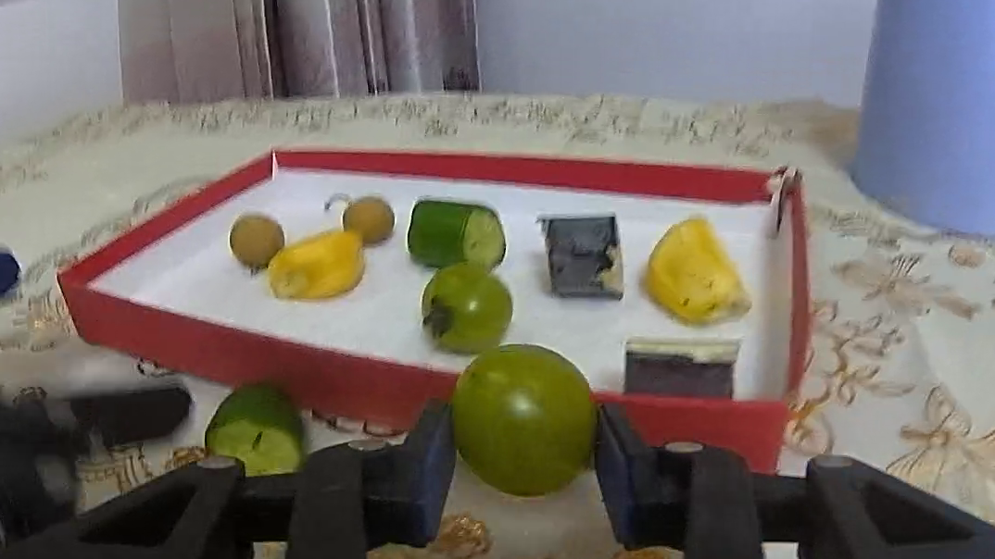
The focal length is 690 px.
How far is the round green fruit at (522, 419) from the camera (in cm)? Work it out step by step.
Physical span ~ 3.1 cm
Opposite edges: (512, 494), (533, 345)
Span in the image = sqrt((533 - 512)**2 + (494 - 345)**2) = 150 px
Distance = focal length * physical span / span in the image = 690 * 3.1 / 150 = 14.3 cm
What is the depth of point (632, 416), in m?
0.19
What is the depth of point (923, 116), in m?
0.35
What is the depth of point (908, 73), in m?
0.35
